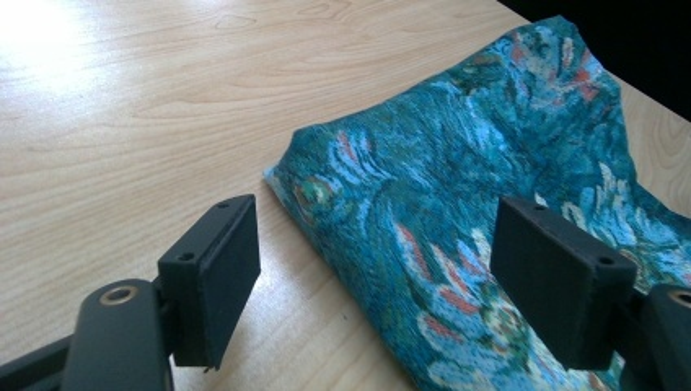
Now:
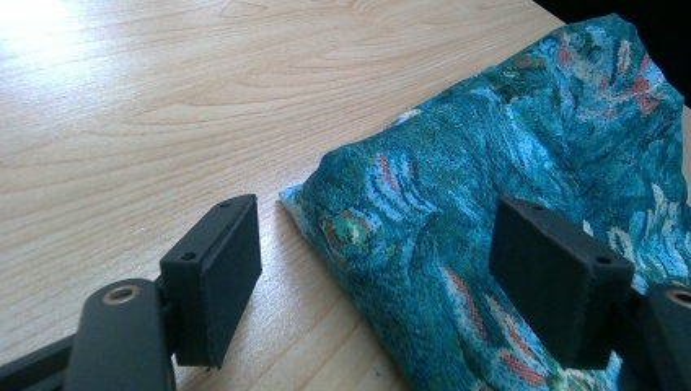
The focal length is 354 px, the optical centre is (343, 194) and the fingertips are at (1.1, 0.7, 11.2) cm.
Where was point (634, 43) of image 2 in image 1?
[576, 39]
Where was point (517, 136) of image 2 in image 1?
[475, 122]
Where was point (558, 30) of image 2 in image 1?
[511, 31]
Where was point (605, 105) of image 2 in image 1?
[554, 94]
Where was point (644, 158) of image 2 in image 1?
[591, 140]
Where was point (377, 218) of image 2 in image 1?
[338, 181]
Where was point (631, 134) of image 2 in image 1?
[577, 119]
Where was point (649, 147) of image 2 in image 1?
[594, 130]
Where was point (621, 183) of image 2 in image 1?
[571, 162]
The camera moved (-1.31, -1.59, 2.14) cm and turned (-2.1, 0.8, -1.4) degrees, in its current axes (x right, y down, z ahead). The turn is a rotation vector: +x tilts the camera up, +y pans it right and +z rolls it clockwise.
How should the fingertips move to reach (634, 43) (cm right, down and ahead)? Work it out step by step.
Same point in image 1: (576, 39)
Lens distortion: small
Corrected for the turn = (576, 39) rotated by (2.1, -0.8, 1.4) degrees = (577, 31)
Shift in x = 577 - 634 = -57 px
Pixels from centre = 577 - 343 = 234 px
Depth = (focal length * move right - pixels from centre * move ahead) / shift = (354 * (-1.31) - 234 * 2.14) / (-57) = (-463.74 - 500.76) / (-57) = -964.5 / (-57) = 16.9 cm
Right of the camera: about 14.1 cm
Down from the camera: about -7.3 cm
From the fingertips = (right, down, depth) - fingertips = (14.1, -7.3, 16.9) - (1.1, 0.7, 11.2) = (13.0, -8.0, 5.7) cm
Between the fingers? no
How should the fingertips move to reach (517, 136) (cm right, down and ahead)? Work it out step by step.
Same point in image 1: (475, 122)
Lens distortion: small
Corrected for the turn = (475, 122) rotated by (2.1, -0.8, 1.4) degrees = (472, 112)
Shift in x = 472 - 517 = -45 px
Pixels from centre = 472 - 343 = 129 px
Depth = (focal length * move right - pixels from centre * move ahead) / shift = (354 * (-1.31) - 129 * 2.14) / (-45) = (-463.74 - 276.06) / (-45) = -739.8 / (-45) = 16.4 cm
Right of the camera = (x - centre x) * depth / focal length = (517 - 343) * 16.4 / 354 = 8.1 cm
Down from the camera = (y - centre y) * depth / focal length = (136 - 194) * 16.4 / 354 = -2.7 cm
From the fingertips = (right, down, depth) - fingertips = (8.1, -2.7, 16.4) - (1.1, 0.7, 11.2) = (7.0, -3.4, 5.2) cm
Between the fingers? no
